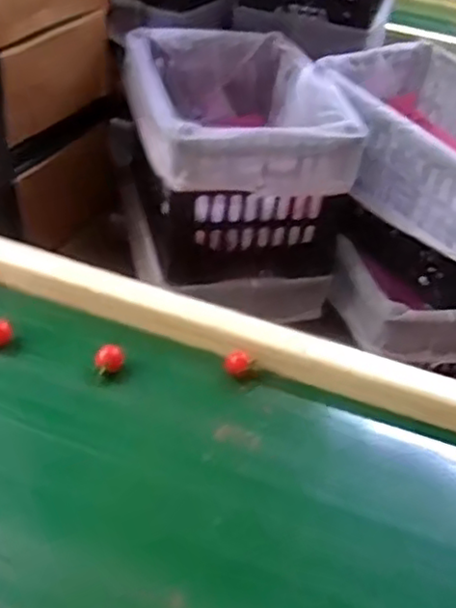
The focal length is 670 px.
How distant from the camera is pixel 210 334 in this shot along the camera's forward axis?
0.649 meters

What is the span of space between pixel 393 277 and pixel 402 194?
0.130 m

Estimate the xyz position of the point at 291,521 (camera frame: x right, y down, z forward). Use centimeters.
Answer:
(4.8, 16.5, 49.5)

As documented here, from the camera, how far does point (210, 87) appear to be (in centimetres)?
105.3

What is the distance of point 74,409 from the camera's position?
1.875 ft

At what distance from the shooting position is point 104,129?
1.177 meters

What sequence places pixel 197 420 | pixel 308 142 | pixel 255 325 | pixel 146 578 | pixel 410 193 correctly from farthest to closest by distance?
pixel 410 193
pixel 308 142
pixel 255 325
pixel 197 420
pixel 146 578

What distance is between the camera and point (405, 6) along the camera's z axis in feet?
5.923

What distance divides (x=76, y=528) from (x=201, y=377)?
0.610 feet

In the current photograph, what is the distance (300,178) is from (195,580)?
20.69 inches

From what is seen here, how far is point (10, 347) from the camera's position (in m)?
0.630

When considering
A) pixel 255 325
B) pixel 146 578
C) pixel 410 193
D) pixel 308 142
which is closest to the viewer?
pixel 146 578

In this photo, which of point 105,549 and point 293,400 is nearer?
point 105,549

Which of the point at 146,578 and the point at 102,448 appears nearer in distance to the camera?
the point at 146,578

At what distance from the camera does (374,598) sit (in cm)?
45.6

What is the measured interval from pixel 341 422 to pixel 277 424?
0.056 metres

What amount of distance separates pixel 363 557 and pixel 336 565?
21 mm

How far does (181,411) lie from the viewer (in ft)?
1.890

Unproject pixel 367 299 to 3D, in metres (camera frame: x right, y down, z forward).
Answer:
(0.193, -0.003, 0.924)

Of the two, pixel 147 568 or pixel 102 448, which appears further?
pixel 102 448

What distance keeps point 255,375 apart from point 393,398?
127 mm

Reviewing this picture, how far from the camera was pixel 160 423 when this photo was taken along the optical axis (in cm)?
56.3

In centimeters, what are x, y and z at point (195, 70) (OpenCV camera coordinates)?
(-4.8, -34.4, 104.5)
